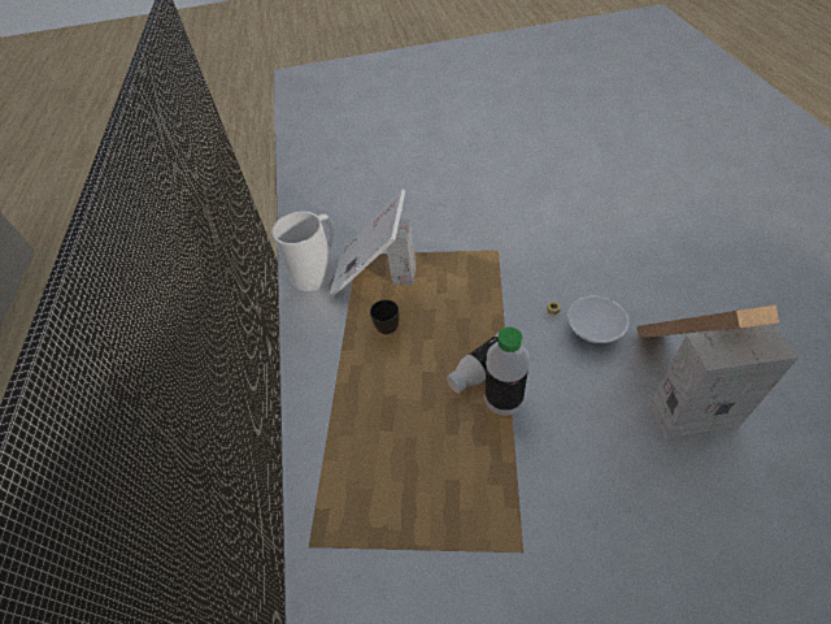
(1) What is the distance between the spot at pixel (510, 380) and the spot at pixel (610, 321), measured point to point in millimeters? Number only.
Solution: 257
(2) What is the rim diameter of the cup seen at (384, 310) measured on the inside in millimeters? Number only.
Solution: 44
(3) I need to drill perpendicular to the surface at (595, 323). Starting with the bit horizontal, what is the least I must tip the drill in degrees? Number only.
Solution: 89
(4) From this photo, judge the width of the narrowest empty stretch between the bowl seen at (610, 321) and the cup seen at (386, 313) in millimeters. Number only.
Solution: 266
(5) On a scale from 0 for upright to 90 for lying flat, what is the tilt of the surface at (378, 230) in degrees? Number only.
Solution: 42
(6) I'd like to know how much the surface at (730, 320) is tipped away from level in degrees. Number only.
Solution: 90
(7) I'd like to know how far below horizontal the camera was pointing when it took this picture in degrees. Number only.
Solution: 50
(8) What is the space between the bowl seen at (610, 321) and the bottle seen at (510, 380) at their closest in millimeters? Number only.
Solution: 125
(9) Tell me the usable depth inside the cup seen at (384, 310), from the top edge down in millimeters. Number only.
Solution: 37
